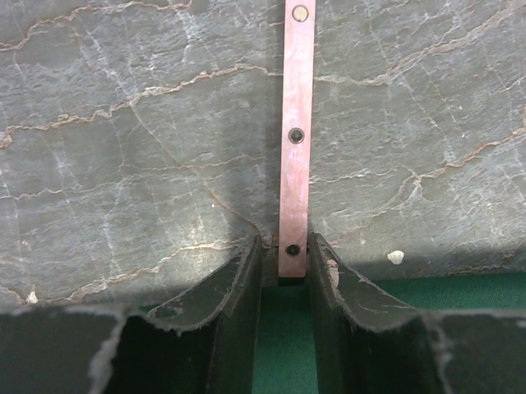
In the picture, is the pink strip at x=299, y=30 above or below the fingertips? above
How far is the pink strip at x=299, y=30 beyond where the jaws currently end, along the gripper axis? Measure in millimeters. ~61mm
